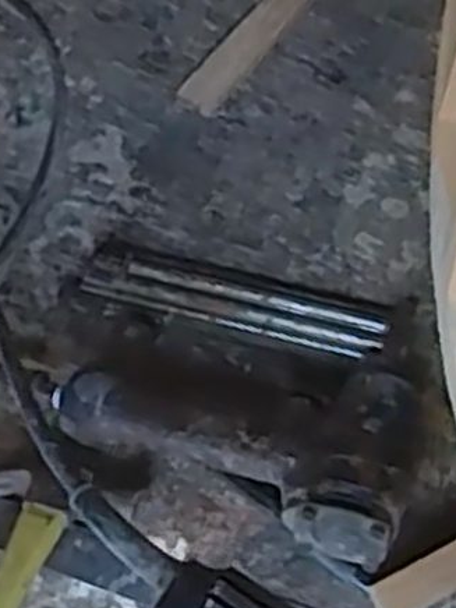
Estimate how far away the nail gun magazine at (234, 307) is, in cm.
63.3
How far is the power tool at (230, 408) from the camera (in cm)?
57.0
